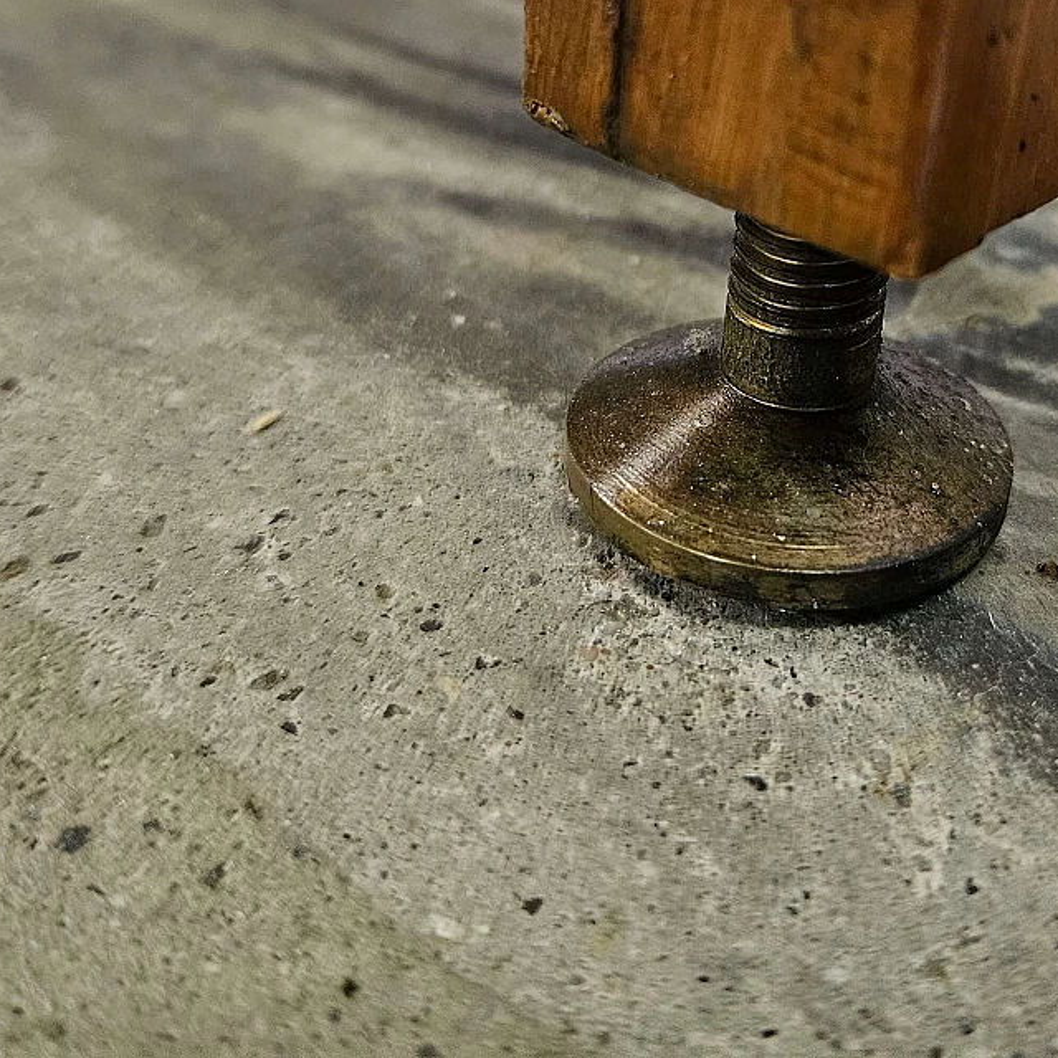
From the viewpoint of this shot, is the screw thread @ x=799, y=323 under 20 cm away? Yep.
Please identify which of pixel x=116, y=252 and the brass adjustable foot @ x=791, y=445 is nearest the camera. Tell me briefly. The brass adjustable foot @ x=791, y=445 is the nearer one.
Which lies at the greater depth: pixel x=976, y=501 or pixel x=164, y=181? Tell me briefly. Pixel x=164, y=181 is further.
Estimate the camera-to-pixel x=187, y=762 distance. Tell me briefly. The camera is 13.4 cm from pixel x=187, y=762.
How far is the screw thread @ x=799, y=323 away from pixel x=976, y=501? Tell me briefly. About 1.8 cm apart.
